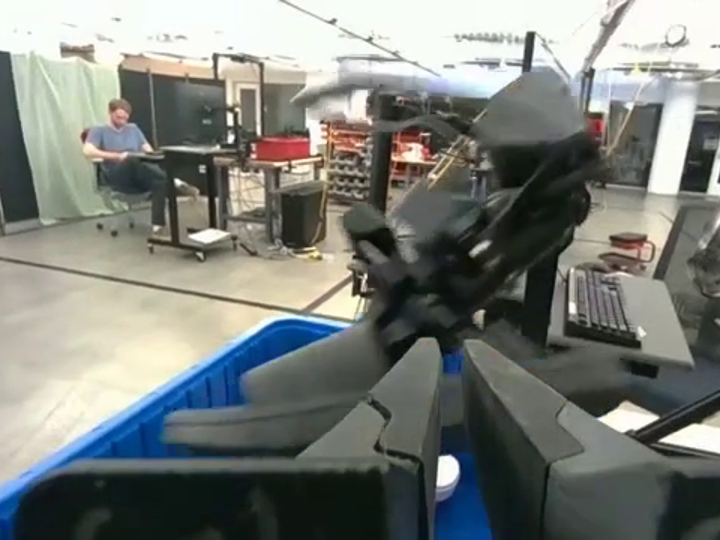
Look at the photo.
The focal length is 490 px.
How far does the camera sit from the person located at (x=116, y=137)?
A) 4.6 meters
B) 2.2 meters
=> A
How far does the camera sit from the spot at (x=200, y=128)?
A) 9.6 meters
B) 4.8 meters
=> B
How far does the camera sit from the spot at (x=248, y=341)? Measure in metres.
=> 0.6 meters.
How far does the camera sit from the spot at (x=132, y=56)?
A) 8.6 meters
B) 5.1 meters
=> B
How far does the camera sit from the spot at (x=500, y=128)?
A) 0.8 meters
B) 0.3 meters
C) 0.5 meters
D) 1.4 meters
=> B
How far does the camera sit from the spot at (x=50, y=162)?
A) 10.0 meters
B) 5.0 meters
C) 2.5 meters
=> B
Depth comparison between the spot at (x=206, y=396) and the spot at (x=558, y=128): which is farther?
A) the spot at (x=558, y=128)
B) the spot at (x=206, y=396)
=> B
